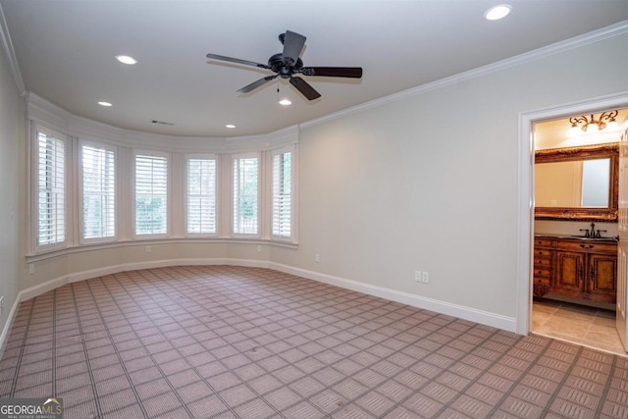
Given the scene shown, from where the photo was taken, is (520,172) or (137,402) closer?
(137,402)

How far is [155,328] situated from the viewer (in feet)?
11.0

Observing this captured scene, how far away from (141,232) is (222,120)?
2857 millimetres

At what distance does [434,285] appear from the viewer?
12.6 ft

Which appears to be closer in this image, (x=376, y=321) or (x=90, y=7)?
(x=90, y=7)

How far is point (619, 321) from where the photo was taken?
3.18 meters

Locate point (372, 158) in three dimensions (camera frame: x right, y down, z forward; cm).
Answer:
(82, -72, 454)

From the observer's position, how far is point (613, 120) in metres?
4.17

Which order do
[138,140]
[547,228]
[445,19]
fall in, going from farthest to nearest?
1. [138,140]
2. [547,228]
3. [445,19]

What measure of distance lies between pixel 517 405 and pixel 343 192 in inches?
132

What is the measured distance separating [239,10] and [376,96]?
7.67 feet

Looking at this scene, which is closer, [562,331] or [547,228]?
[562,331]

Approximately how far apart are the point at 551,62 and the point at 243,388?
383 centimetres

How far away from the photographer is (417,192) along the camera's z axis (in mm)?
4004

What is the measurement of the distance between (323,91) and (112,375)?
358 cm

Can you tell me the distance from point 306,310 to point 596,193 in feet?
13.8

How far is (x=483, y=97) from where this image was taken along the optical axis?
3.42m

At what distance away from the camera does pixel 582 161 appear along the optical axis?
4473 mm

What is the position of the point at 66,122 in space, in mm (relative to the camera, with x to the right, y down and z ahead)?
(-3859, -1360, 5008)

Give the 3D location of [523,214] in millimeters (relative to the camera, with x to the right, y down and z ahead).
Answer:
(2045, 48, 3139)

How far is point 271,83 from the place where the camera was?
373cm

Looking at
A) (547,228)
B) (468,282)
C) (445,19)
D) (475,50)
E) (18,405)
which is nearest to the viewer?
(18,405)

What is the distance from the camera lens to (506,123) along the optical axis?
326cm
